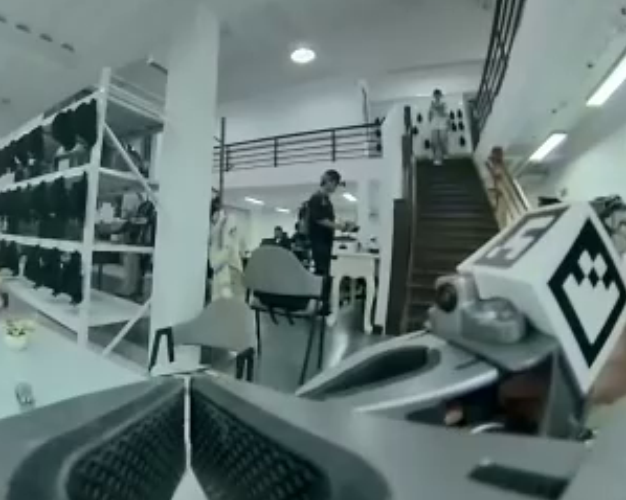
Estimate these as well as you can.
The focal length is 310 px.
Q1. camera to point (x=405, y=348) distance pls
In meters, please.
A1. Approximately 0.21 metres.

Q2. depth of point (x=137, y=44)
In meters, please.
A2. Approximately 2.25 metres.

Q3. For point (x=40, y=109) and point (x=130, y=5), whose distance to the camera is larger?
A3. Point (x=40, y=109).

Q4. which is deeper point (x=204, y=30) or point (x=248, y=360)
A4. Point (x=204, y=30).

Q5. Quick one: depth of point (x=68, y=44)? In meters, please.
A5. Approximately 1.97 metres.

Q6. Say how far point (x=248, y=360) is from point (x=137, y=44). In meters, please.
A6. Approximately 2.86 metres.

